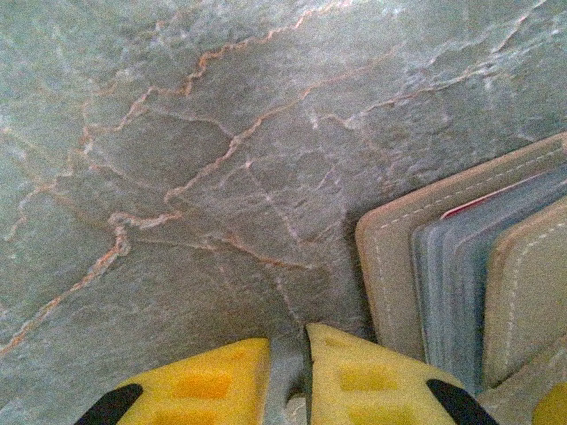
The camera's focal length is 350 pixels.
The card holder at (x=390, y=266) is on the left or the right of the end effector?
right
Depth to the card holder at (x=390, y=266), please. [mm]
85
